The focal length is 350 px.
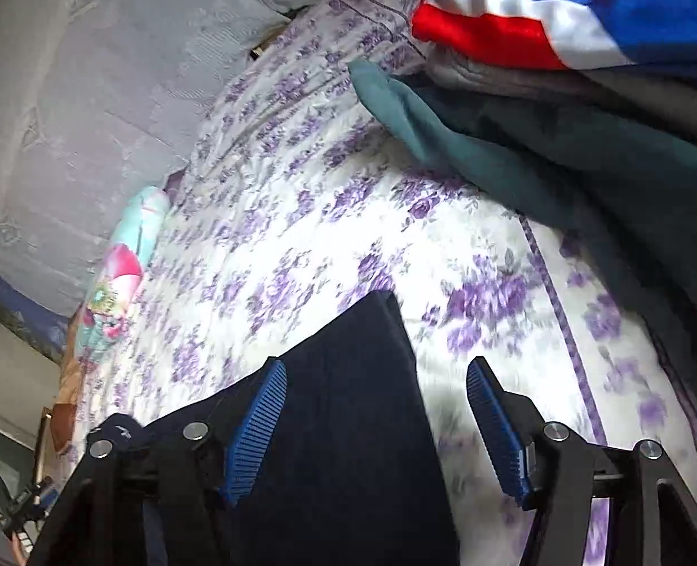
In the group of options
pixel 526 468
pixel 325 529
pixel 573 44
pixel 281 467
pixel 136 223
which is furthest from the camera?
pixel 136 223

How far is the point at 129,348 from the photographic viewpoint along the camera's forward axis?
58.2 cm

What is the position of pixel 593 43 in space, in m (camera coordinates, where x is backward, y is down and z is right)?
(-0.084, -0.092, 0.092)

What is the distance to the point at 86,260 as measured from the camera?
101.3 cm

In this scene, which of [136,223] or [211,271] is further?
[136,223]

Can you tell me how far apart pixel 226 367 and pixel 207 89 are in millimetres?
659

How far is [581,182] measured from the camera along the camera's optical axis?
122 millimetres

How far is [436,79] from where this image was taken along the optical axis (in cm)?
21.3

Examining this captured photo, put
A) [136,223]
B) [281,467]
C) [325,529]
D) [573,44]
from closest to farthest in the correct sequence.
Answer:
[573,44] < [325,529] < [281,467] < [136,223]

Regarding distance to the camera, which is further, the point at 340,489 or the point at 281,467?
the point at 281,467

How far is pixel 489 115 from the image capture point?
168mm

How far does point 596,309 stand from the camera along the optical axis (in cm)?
10.6

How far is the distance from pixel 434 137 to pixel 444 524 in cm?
19.6

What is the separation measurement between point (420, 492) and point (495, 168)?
0.16 meters

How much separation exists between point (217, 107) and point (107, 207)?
0.55 metres

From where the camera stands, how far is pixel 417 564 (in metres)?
0.10

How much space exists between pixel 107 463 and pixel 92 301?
770 millimetres

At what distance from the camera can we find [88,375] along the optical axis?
0.81 meters

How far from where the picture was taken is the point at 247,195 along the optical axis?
451 millimetres

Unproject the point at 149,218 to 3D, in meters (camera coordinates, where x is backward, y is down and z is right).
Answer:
(-0.804, -0.166, -0.530)

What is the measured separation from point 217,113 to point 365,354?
0.68 metres

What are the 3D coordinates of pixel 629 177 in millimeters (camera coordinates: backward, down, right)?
(-90, -38, 100)

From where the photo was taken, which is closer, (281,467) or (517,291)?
(517,291)
